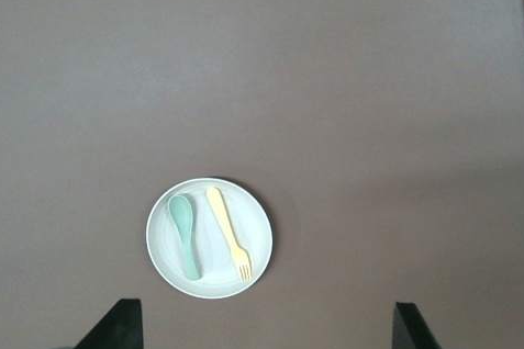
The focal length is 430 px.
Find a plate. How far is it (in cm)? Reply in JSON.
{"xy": [220, 281], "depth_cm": 69.8}
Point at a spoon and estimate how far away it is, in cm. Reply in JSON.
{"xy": [178, 204], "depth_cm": 67.0}
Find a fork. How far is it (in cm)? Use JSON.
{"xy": [240, 257], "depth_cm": 68.5}
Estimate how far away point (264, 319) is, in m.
0.71
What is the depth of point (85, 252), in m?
0.70
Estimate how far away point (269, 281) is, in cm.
70.0
